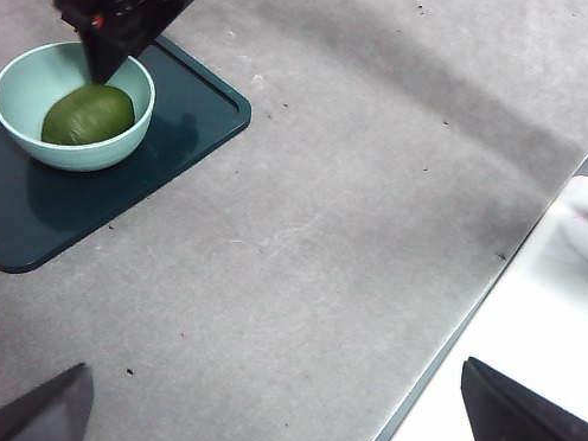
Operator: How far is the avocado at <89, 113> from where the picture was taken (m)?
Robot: 0.425 metres.
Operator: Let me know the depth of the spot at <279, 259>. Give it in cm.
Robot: Its depth is about 43.9 centimetres.
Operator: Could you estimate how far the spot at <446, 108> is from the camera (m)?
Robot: The camera is 0.582 metres from the spot at <446, 108>.
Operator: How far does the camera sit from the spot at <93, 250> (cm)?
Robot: The camera is 41.6 centimetres from the spot at <93, 250>.
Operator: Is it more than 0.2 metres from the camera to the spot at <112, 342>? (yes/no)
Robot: Yes
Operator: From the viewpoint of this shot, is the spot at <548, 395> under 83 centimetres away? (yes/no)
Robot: Yes
